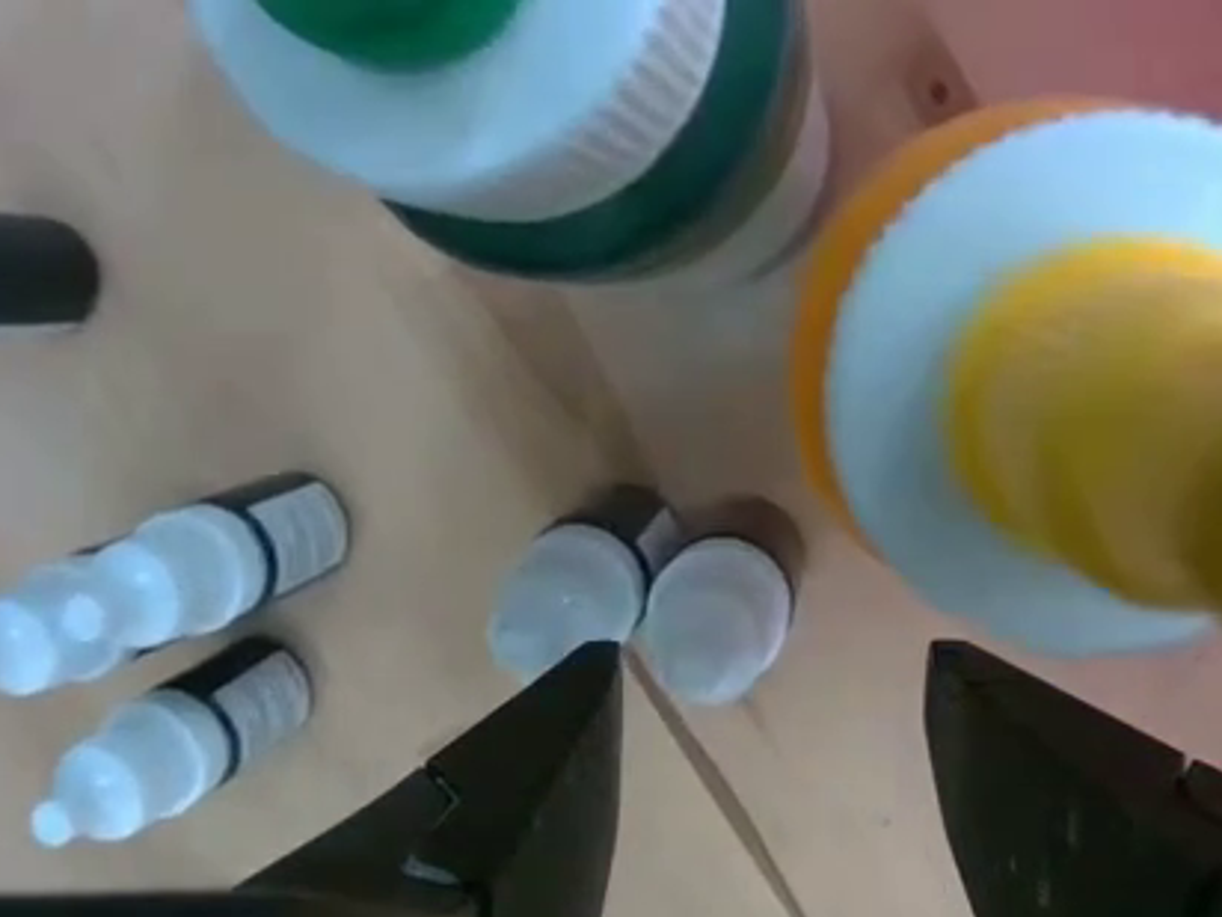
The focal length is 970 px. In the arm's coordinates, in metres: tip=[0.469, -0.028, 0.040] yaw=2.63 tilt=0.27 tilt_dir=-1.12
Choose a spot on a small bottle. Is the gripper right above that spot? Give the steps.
Small bottle: pixel (188, 731)
Going straight down, the gripper lands at: (831, 599)
Error right in the image ~ -0.089 m
Error up in the image ~ -0.017 m
Image right, in the arm's axes = (cos(yaw), sin(yaw)) = (cos(2.63), sin(2.63)) = (-0.872, 0.490)
Image up, in the arm's axes = (-sin(yaw), cos(yaw)) = (-0.490, -0.872)
Move = error right * image right + error up * image up = -0.089 * (-0.872, 0.490) + (-0.017) * (-0.490, -0.872) = (0.086, -0.029) m
Target = tip + move = (0.469, -0.028) + (0.086, -0.029) = (0.555, -0.057) m
Length of the move = sqrt(0.086**2 + (-0.029)**2) = 0.091 m
Lined up (within 0.02 m)? 0.091 >= 0.02, so no
